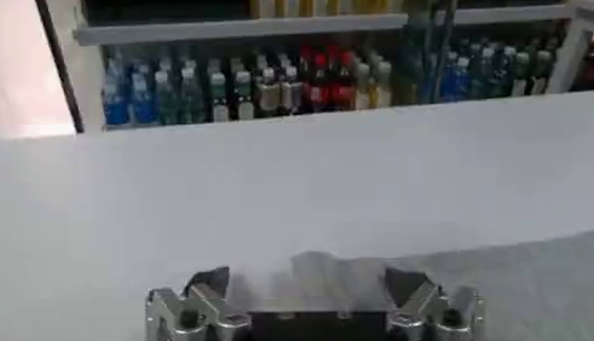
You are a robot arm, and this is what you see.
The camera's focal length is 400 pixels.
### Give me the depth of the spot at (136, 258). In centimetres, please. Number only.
23.9

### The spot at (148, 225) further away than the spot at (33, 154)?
no

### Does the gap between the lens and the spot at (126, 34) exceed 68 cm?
yes

